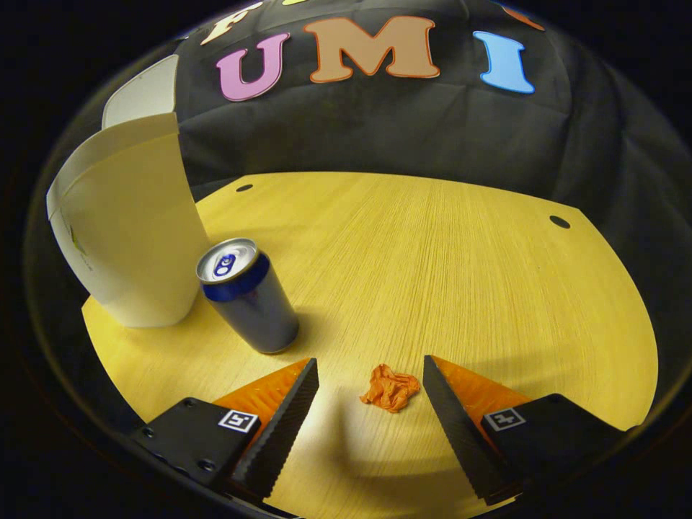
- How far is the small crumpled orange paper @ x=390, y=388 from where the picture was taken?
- Approx. 151 millimeters.
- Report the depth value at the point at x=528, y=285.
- Approx. 233 millimeters.
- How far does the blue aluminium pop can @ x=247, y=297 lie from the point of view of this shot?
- Approx. 147 millimeters.
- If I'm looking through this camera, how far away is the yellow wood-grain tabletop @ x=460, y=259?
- Approx. 282 millimeters.
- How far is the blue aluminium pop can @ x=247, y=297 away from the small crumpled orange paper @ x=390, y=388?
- Approx. 127 millimeters.
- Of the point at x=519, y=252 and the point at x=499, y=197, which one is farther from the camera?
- The point at x=499, y=197.
